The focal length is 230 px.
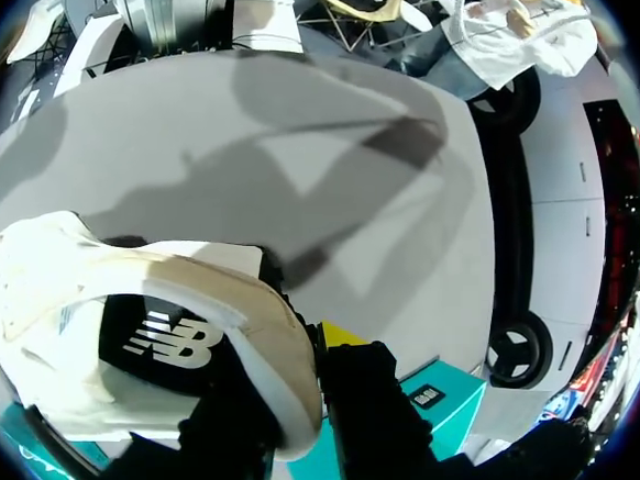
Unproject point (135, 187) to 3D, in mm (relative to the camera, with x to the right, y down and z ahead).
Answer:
(-225, -64, 214)

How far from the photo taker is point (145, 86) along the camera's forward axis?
0.20m

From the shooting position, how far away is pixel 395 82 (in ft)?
1.22

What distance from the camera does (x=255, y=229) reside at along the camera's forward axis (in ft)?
0.91

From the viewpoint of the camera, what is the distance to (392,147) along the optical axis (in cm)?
36.0

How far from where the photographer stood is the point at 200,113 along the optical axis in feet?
0.79

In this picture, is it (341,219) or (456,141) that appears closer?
(341,219)

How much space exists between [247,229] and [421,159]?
332 millimetres

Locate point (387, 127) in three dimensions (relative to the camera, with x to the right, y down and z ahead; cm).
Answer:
(11.8, -19.3, 35.8)

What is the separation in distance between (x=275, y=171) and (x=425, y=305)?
13.73 inches

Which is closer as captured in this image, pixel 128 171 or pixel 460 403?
pixel 128 171

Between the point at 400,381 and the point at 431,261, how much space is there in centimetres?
24.4

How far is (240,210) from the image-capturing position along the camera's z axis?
26.8cm

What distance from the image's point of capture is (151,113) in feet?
0.70

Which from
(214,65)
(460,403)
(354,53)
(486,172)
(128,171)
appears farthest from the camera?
(354,53)

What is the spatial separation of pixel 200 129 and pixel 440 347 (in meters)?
0.59

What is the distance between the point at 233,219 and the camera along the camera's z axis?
0.871ft

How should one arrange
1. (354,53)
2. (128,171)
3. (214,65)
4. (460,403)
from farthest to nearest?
1. (354,53)
2. (460,403)
3. (214,65)
4. (128,171)

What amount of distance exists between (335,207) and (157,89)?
0.31m

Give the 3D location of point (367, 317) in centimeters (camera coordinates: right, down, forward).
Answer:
(7.4, 12.1, 34.2)

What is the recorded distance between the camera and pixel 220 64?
245 millimetres

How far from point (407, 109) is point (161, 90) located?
42.6cm

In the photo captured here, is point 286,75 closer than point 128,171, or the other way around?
point 128,171
